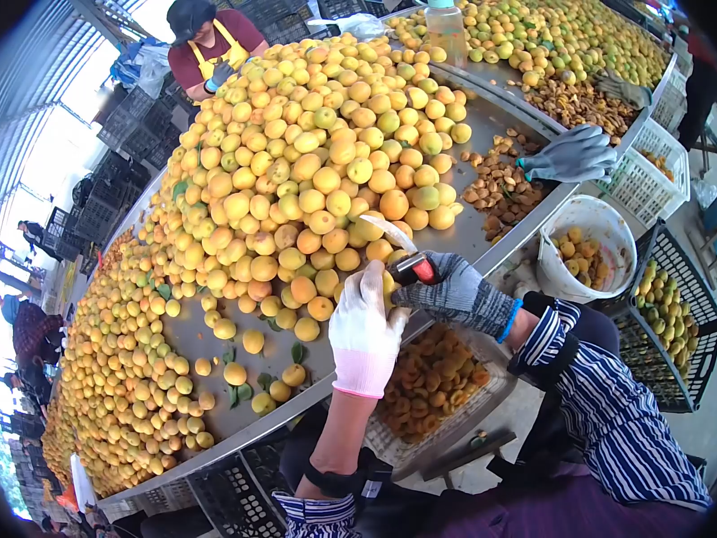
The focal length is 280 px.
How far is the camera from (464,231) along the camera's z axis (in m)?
0.46

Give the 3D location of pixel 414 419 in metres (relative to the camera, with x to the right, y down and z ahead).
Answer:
(0.151, 0.404, 0.652)

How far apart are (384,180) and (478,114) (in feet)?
1.06

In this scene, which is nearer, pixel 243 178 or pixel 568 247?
pixel 243 178

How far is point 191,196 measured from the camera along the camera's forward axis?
1.689 ft

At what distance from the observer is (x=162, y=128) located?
1.58 metres

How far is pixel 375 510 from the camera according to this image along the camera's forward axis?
0.971ft

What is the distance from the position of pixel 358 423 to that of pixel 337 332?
4.20 inches

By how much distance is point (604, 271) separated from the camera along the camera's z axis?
57.3 cm

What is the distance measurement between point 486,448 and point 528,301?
0.44m

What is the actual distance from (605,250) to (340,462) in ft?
2.83

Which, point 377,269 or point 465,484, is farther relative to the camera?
point 465,484

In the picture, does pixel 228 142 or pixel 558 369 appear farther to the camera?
pixel 228 142

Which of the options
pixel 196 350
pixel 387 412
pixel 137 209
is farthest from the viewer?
pixel 137 209

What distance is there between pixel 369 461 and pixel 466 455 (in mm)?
544

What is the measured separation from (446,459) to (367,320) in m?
0.68

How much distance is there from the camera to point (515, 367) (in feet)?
0.97

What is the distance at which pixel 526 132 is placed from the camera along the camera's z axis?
458mm

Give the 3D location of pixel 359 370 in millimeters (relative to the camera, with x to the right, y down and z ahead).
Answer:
(1, 104, 271)

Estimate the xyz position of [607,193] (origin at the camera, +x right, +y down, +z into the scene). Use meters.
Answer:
(0.982, -0.309, 0.717)

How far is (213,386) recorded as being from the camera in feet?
1.69

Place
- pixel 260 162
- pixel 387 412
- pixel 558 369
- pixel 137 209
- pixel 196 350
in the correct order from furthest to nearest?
pixel 137 209 → pixel 387 412 → pixel 196 350 → pixel 260 162 → pixel 558 369

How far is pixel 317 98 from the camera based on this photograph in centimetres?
47.6
